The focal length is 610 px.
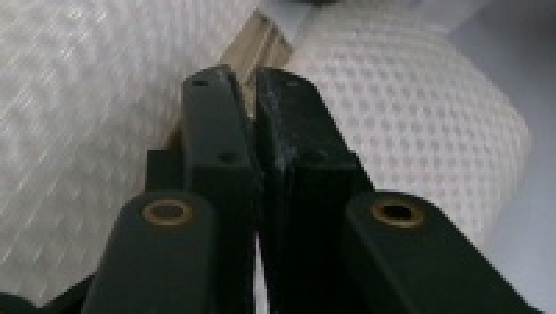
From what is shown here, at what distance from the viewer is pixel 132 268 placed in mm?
60

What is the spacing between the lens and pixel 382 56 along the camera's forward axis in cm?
14.9

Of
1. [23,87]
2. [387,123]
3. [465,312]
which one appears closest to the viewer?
[465,312]

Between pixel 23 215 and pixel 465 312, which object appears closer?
pixel 465 312

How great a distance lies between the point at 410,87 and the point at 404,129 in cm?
1.1

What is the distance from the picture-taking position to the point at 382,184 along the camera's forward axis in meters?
0.132

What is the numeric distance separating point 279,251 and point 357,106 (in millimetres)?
65

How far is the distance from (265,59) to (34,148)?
0.055 meters

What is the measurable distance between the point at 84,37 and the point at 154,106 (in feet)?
0.059

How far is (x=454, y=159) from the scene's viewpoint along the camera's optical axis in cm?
15.4

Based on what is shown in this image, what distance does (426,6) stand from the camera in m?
0.168

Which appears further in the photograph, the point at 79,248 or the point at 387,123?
the point at 387,123

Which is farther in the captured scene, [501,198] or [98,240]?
[501,198]

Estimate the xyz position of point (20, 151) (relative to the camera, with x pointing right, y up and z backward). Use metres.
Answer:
(-0.042, 0.001, -0.093)

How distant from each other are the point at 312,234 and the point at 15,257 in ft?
0.153

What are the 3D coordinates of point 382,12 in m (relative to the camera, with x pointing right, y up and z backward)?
(0.026, 0.036, -0.155)

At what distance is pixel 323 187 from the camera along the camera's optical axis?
0.251 feet

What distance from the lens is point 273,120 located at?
8.6 centimetres

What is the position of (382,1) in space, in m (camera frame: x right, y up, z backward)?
(0.026, 0.040, -0.156)

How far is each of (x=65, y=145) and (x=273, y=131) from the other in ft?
0.128

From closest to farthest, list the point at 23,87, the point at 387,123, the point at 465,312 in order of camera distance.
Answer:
the point at 465,312
the point at 23,87
the point at 387,123

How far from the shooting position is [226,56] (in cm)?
12.6

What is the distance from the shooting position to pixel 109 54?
0.347 feet
